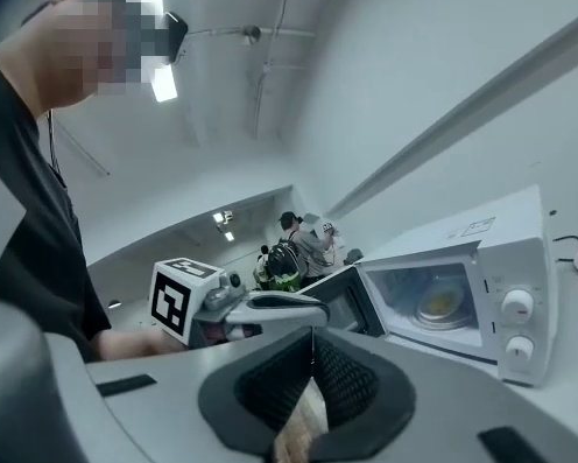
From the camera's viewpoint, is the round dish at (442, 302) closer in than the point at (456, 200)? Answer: Yep
